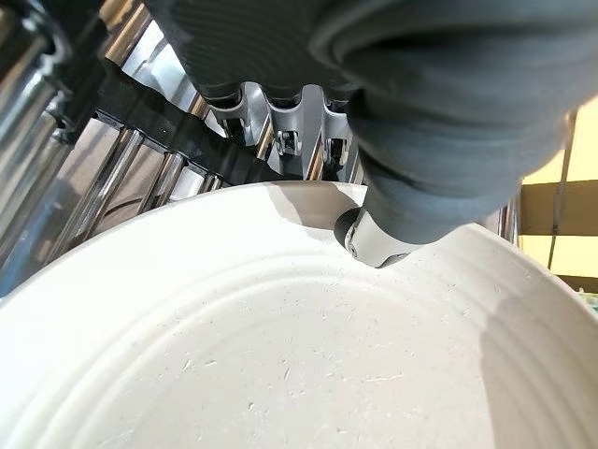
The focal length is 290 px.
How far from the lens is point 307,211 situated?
10.8 cm

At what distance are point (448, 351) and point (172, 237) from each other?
107 millimetres

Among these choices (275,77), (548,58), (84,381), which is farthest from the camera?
(84,381)

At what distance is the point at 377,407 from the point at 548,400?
56 millimetres

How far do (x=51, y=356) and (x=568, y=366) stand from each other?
0.160 metres

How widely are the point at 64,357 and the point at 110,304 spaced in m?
0.019

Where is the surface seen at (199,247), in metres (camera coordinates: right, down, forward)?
(-0.038, 0.002, 0.104)

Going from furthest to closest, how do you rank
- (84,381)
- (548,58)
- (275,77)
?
(84,381)
(275,77)
(548,58)

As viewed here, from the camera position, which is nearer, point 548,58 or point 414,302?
point 548,58

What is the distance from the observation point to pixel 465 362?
108 mm

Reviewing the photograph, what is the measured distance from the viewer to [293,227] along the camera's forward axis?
0.112 metres

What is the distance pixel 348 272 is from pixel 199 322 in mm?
60

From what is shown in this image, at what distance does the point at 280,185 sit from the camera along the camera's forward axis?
10.2 centimetres

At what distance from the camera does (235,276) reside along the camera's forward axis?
11.4 cm

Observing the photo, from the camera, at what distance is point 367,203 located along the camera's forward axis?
0.217 ft

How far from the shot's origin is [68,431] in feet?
0.282

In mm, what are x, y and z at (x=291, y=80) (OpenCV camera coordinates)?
(-3, -35, 64)

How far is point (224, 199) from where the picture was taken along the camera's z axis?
0.098 metres

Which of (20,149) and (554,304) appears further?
(554,304)

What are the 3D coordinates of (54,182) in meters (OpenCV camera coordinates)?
(-0.074, -0.017, 0.087)

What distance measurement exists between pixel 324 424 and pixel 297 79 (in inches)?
4.23

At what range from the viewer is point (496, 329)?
0.107 m

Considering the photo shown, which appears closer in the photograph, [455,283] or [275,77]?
[275,77]
